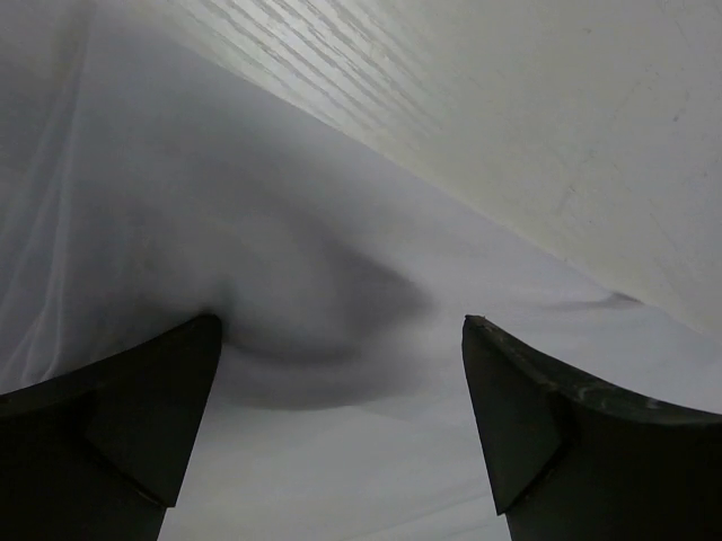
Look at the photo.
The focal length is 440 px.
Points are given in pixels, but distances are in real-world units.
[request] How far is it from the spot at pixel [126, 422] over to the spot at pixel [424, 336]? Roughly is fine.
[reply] About 13 centimeters.
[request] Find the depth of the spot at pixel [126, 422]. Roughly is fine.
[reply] Around 9 centimeters.
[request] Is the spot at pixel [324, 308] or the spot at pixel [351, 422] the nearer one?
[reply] The spot at pixel [324, 308] is closer.
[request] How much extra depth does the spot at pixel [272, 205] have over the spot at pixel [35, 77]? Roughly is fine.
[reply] Roughly 4 centimeters.
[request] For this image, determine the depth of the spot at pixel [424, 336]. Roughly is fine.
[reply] 19 centimeters.
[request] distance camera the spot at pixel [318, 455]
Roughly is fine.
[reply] 20 centimeters from the camera.
